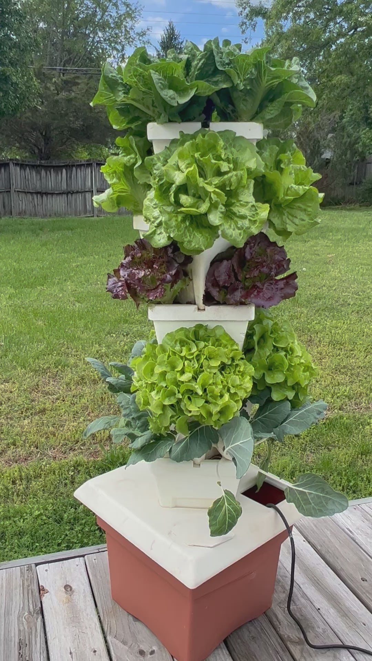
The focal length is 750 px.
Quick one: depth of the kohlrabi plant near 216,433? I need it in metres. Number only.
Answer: 1.62
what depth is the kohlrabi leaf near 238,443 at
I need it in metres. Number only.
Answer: 1.53
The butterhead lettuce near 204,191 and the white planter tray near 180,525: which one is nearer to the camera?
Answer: butterhead lettuce
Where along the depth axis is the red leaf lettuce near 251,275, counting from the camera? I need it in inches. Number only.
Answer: 62
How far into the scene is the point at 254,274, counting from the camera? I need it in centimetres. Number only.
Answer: 157
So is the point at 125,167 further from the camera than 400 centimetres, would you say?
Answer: no
